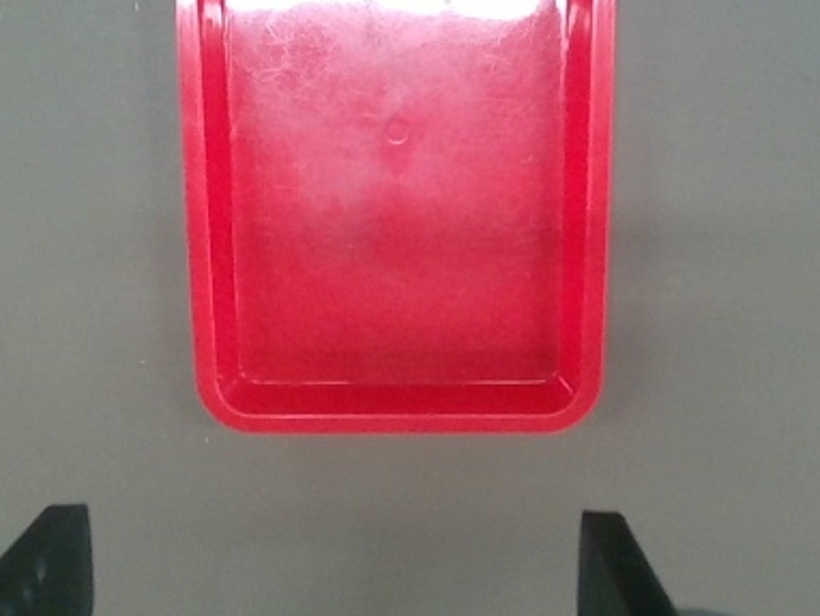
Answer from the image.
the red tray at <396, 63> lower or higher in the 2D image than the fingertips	higher
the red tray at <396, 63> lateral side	right
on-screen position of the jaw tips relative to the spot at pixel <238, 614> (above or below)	above
